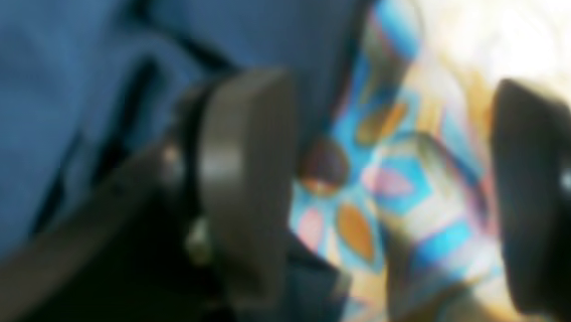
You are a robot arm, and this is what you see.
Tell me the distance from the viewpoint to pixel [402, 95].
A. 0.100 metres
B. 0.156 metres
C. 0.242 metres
B
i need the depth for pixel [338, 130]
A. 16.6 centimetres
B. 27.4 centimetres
A
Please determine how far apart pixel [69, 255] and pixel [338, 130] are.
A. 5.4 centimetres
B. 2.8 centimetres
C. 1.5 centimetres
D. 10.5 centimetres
D
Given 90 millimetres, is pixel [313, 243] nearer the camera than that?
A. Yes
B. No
B
